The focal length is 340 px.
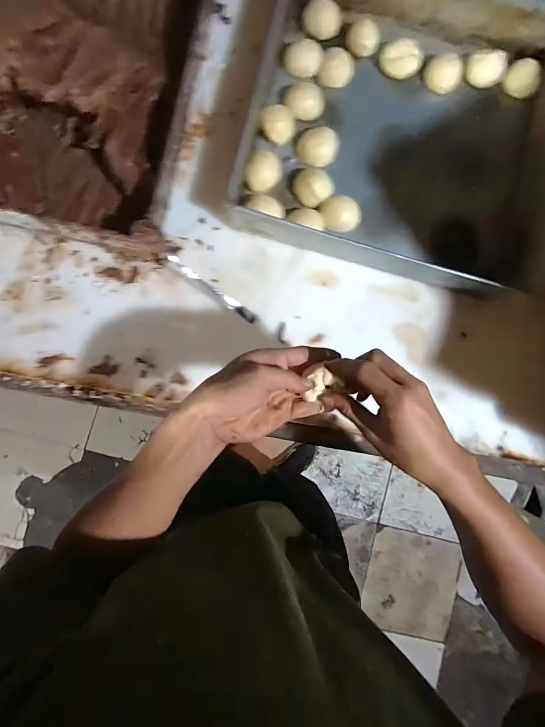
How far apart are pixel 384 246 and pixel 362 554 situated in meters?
1.282

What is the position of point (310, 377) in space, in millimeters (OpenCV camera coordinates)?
(36, 13, 322)

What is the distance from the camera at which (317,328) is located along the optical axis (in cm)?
49.2

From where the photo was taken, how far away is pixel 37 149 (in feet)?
1.509

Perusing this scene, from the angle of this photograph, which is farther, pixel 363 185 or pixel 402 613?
pixel 402 613

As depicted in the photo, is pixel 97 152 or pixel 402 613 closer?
pixel 97 152

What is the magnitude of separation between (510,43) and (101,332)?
0.742 meters

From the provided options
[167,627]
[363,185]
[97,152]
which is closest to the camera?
[167,627]

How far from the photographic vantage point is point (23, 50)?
0.367 m

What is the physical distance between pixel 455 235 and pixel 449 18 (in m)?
0.337

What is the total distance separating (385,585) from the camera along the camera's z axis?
135.4 centimetres

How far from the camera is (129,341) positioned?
46.0cm

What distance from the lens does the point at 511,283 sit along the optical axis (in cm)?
51.2

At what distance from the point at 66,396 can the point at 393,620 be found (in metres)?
1.521

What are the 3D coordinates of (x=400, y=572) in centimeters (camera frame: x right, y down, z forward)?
(50.4, 81.8, 135.4)

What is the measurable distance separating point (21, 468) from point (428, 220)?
1.473 metres

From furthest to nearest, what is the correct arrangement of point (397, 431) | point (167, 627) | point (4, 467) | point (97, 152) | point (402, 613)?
point (402, 613) > point (4, 467) > point (97, 152) > point (167, 627) > point (397, 431)

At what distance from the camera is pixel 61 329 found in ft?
1.468

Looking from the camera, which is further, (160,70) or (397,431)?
(160,70)

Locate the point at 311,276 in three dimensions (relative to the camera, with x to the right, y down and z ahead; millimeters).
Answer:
(55, -122, 486)

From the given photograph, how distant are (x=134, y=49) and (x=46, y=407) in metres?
1.143

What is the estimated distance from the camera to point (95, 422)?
50.85 inches

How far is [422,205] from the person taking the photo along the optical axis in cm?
51.5
